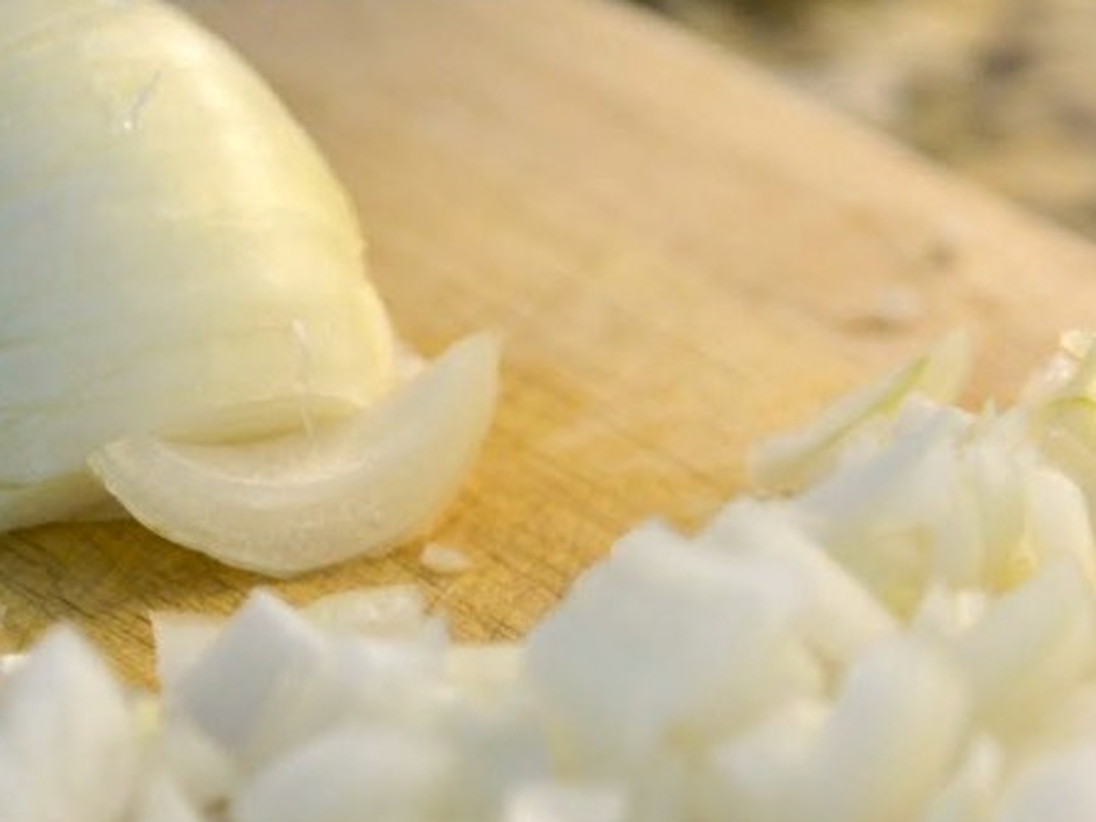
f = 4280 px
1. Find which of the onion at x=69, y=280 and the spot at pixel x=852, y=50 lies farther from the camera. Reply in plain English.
Of the onion at x=69, y=280 and the spot at pixel x=852, y=50, the camera is farther from the spot at pixel x=852, y=50.
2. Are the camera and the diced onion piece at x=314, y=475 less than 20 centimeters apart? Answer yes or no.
No.
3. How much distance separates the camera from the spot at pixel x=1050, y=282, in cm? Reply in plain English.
Measured from the camera, the spot at pixel x=1050, y=282 is 47.7 centimeters away.
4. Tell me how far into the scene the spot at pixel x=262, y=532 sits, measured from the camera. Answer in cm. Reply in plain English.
The camera's distance to the spot at pixel x=262, y=532 comes out to 42.4 centimeters.
